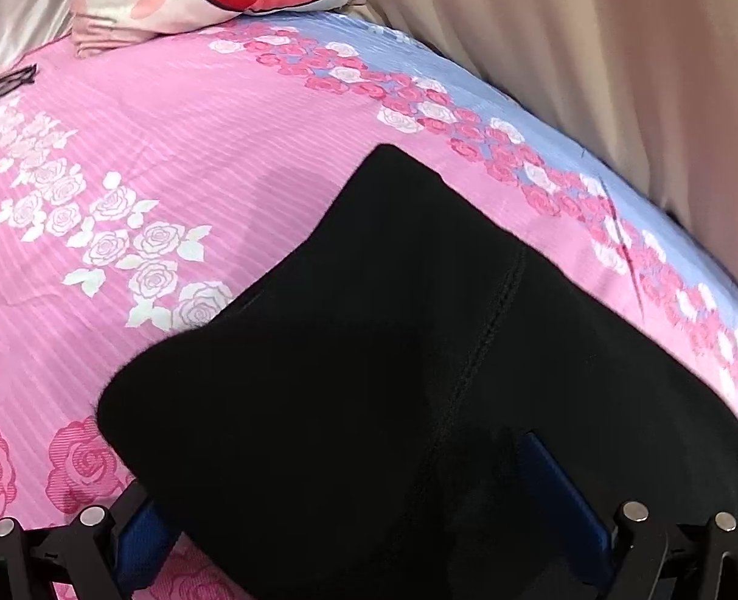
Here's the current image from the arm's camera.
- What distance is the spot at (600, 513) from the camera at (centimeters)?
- 6.1 cm.
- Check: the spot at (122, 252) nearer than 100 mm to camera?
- No.
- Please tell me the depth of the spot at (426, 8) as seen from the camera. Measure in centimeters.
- 35.1 cm.
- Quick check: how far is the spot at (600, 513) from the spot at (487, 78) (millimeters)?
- 468 mm.
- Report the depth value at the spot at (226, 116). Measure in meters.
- 0.214 m.
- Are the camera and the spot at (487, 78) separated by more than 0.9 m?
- No.
